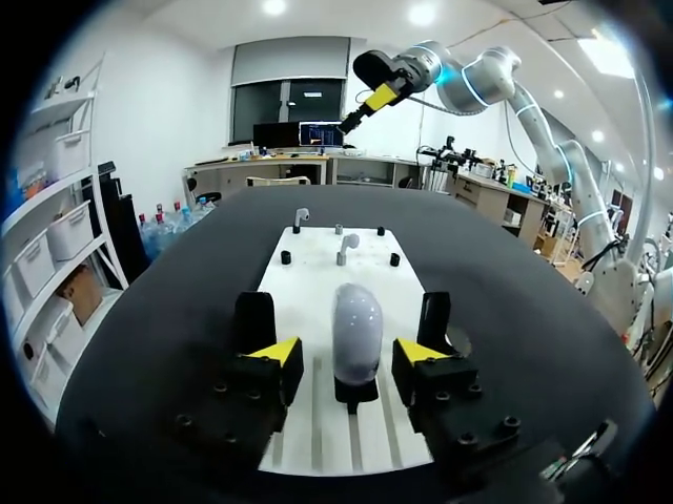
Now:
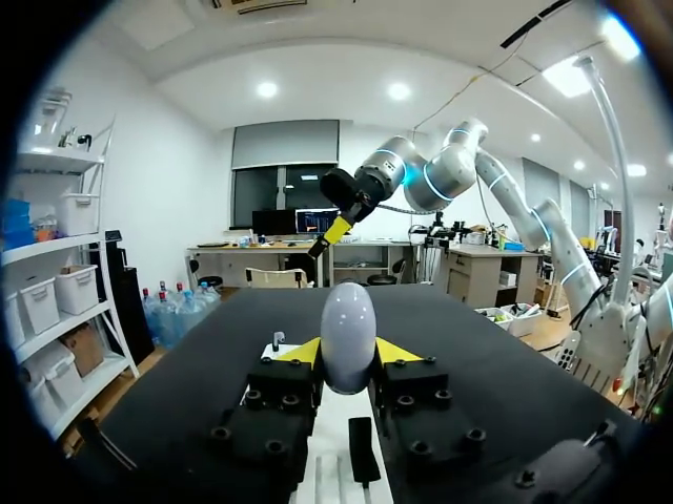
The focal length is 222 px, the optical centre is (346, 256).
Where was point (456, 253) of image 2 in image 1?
[465, 179]
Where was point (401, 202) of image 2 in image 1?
[410, 122]
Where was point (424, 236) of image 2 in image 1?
[432, 158]
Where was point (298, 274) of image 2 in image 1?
[302, 182]
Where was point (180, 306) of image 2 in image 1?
[178, 224]
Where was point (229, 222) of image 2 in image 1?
[228, 138]
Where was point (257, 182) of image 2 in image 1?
[258, 97]
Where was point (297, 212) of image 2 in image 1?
[300, 125]
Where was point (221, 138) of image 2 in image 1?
[220, 57]
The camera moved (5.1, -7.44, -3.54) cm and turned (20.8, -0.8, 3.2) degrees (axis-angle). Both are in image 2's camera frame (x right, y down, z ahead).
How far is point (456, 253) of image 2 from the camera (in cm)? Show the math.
Match in image 1: (465, 179)
Lens distortion: too large to triangulate
Depth ≈ 187.2 cm
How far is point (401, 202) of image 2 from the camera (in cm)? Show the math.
Match in image 1: (410, 122)
Lens distortion: too large to triangulate
Depth ≈ 278.3 cm
